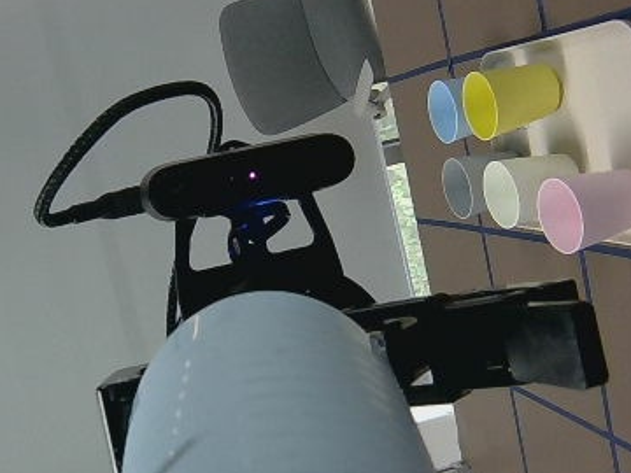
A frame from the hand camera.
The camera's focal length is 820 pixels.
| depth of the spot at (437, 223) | 1.341 meters |
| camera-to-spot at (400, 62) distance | 1.321 meters |
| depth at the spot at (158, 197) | 0.312 meters |
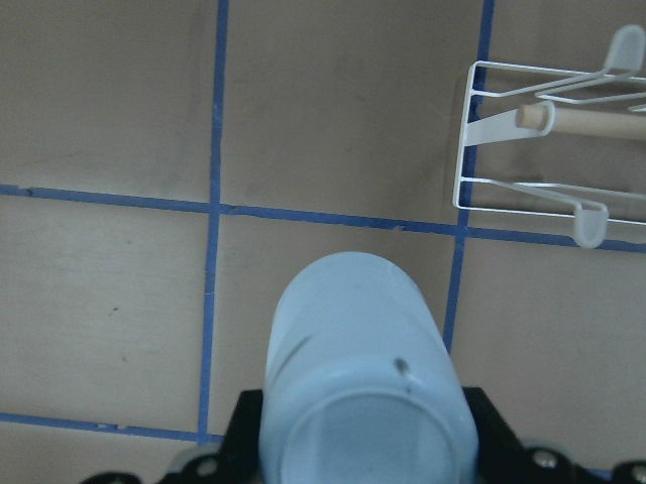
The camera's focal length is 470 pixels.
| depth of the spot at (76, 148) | 0.447 meters |
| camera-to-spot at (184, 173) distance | 0.448 meters |
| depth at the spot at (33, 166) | 0.450 meters |
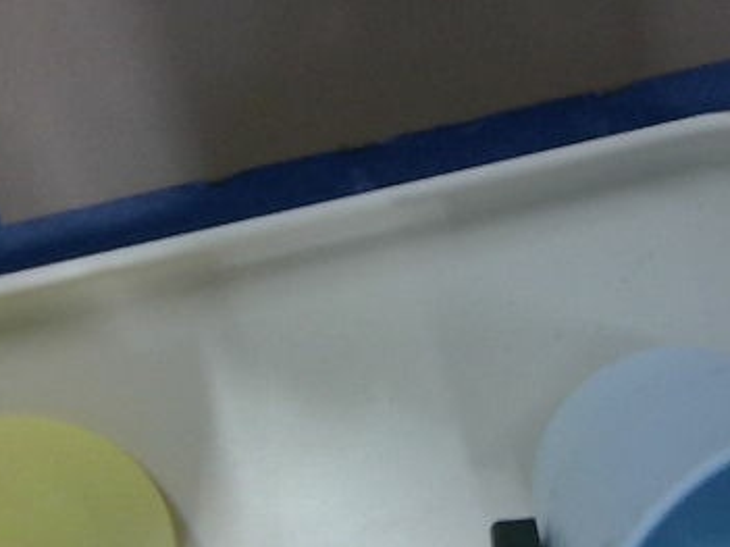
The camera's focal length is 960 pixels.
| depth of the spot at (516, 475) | 0.202 meters |
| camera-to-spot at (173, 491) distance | 0.200 meters |
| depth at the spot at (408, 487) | 0.202 meters |
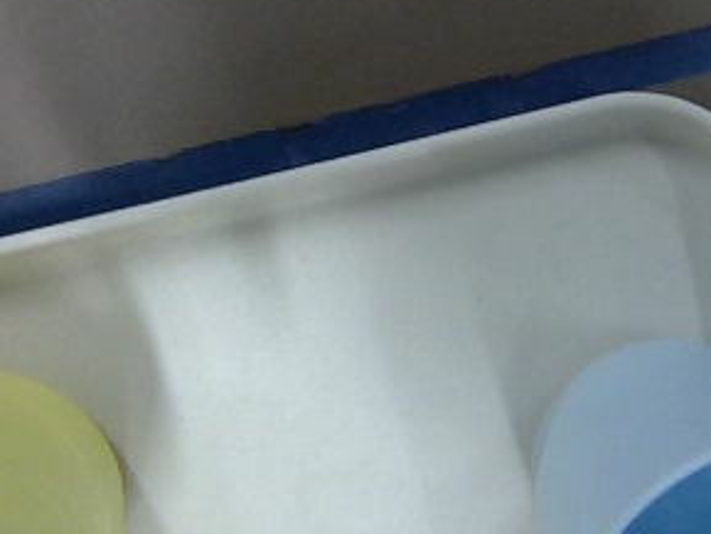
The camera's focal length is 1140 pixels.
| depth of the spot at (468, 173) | 0.231 meters |
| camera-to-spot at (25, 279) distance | 0.233 meters |
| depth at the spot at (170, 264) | 0.234 meters |
